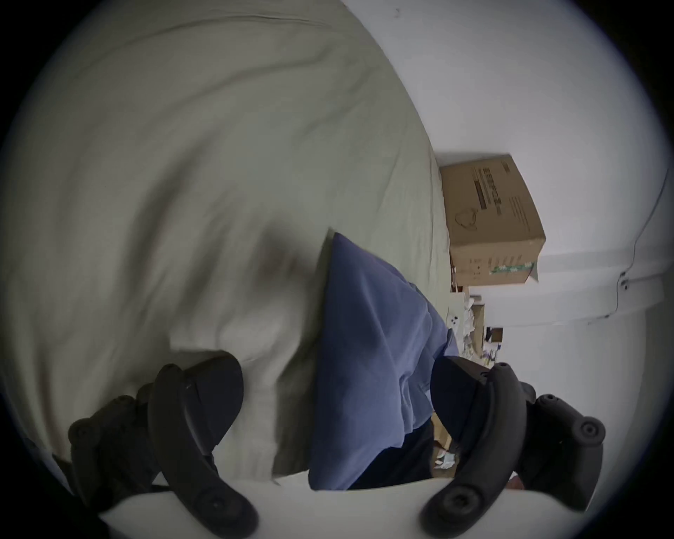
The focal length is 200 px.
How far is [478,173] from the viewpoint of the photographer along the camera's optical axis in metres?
0.856

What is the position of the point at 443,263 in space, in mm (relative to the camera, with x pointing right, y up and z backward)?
(337, 23, -576)

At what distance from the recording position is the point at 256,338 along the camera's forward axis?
0.081 m

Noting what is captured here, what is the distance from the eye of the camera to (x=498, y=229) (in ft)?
2.291

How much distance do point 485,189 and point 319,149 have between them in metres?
1.094

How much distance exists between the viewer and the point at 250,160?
0.264ft

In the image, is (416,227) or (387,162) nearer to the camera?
(387,162)

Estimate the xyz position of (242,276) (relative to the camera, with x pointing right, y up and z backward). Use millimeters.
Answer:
(-40, -3, -78)

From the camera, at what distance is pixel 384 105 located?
26.2 centimetres

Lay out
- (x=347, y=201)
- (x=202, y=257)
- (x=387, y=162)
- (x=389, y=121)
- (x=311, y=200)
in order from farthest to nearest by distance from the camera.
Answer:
(x=389, y=121), (x=387, y=162), (x=347, y=201), (x=311, y=200), (x=202, y=257)

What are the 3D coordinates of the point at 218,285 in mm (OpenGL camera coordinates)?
(-46, -6, -69)

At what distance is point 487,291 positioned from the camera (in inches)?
91.76

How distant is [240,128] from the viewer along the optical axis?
0.244 ft

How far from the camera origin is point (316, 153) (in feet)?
0.389

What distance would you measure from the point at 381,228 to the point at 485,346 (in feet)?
9.396

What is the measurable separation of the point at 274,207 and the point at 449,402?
0.396 ft

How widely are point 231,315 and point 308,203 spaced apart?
0.243 feet

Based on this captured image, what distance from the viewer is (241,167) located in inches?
3.02

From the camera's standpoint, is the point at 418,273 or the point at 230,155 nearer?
the point at 230,155

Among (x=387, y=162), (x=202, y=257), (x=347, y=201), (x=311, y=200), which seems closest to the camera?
(x=202, y=257)

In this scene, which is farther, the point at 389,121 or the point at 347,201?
the point at 389,121

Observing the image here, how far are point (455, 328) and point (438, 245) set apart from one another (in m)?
0.380

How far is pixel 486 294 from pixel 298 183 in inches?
128.71
